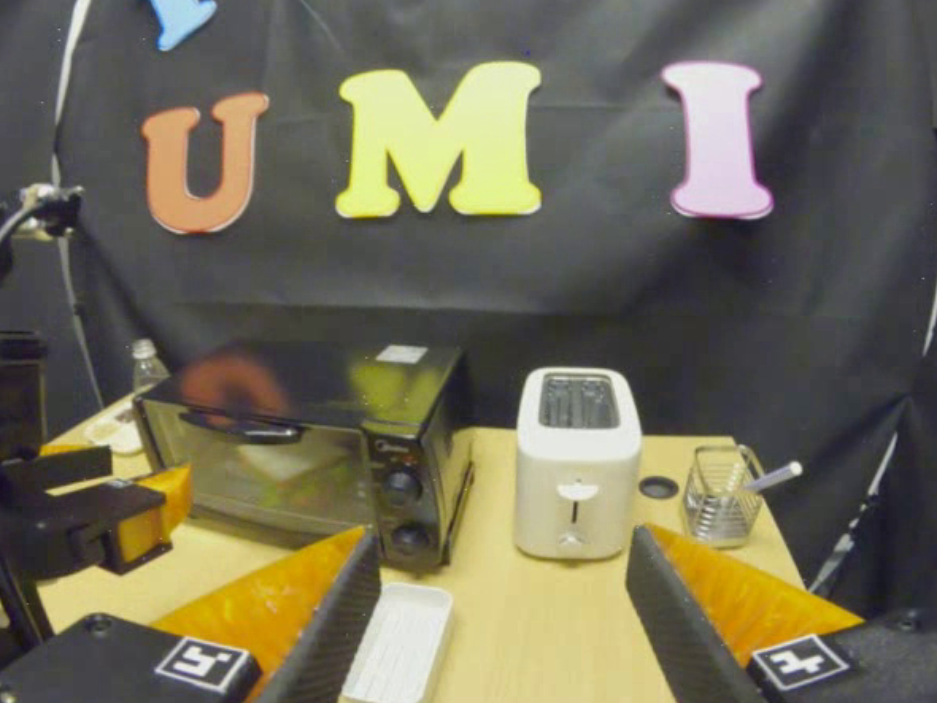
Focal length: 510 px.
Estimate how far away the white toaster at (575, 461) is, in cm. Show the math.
True size ≈ 12.0 cm
Edges: (517, 461), (638, 463)
Size in the image = sqrt((638 - 517)^2 + (463 - 461)^2) = 121 px
Depth = focal length * true size / size in the image = 510 * 12.0 / 121 = 50.6 cm
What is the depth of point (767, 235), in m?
0.694
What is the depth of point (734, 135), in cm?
66.1
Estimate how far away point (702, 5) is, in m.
0.606
